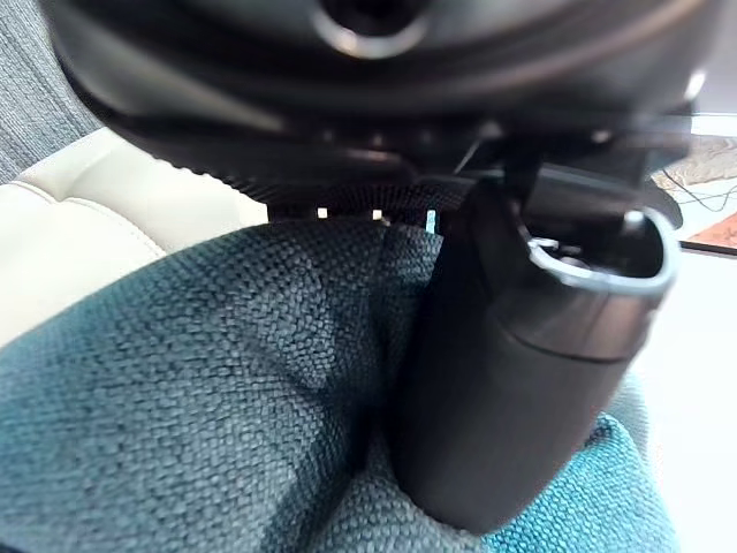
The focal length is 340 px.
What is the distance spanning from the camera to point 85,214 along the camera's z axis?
34.9 centimetres

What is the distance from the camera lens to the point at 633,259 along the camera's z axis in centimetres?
5.1

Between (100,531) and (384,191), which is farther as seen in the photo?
(384,191)

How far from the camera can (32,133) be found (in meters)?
0.496

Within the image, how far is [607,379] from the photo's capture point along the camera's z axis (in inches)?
1.87

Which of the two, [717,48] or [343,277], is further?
[343,277]

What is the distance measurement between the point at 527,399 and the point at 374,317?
29 mm

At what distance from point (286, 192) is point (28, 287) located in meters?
0.374

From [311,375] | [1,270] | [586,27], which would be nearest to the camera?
[586,27]

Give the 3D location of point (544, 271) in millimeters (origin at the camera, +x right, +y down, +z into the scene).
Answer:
(20, -3, 43)

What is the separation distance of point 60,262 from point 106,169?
6.04 inches

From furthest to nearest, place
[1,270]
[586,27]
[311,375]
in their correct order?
1. [1,270]
2. [311,375]
3. [586,27]

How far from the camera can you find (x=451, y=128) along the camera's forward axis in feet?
0.157

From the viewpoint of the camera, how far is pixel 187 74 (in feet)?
0.139

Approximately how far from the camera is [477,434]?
52mm

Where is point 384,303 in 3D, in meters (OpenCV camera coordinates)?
(0.000, 0.002, 0.063)

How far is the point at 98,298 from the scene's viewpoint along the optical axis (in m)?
0.057

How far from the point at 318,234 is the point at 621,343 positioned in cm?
5.1

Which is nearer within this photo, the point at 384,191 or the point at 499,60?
the point at 499,60

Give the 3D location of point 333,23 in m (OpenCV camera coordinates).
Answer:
(-0.005, -0.030, 0.037)

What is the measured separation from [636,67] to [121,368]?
0.256ft

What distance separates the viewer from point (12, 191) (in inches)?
16.39
